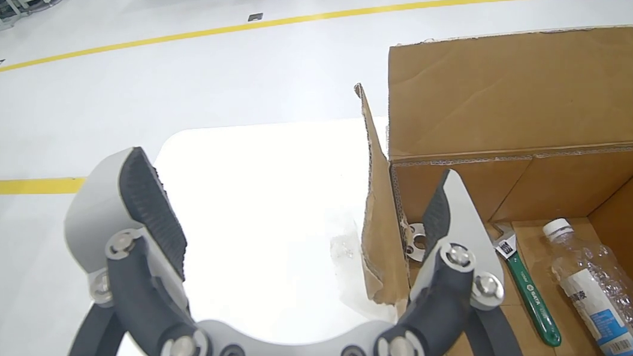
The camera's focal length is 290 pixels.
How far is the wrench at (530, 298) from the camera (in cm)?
34.2
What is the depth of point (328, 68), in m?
1.726
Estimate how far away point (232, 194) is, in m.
0.519
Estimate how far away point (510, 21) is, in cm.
176.8
